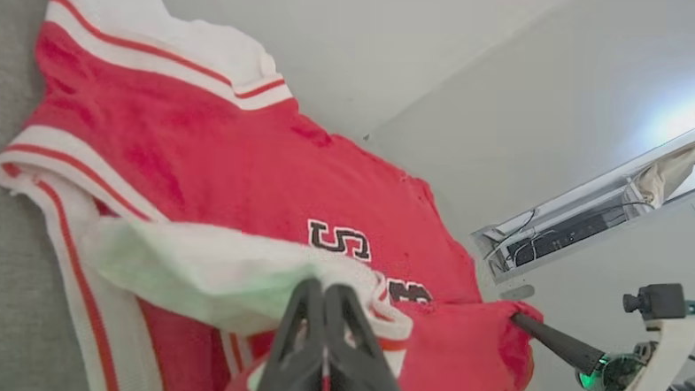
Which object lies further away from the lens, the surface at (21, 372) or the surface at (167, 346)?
The surface at (167, 346), I'd say.
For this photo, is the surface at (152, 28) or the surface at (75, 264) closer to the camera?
It's the surface at (75, 264).
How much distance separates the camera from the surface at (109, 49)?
20.7 cm from the camera.
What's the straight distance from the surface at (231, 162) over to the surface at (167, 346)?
About 10.8 cm apart.
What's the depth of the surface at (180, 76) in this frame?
About 23.2 cm from the camera.
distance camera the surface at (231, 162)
About 23.8 cm.
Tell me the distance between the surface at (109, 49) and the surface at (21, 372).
The distance is about 15.0 cm.
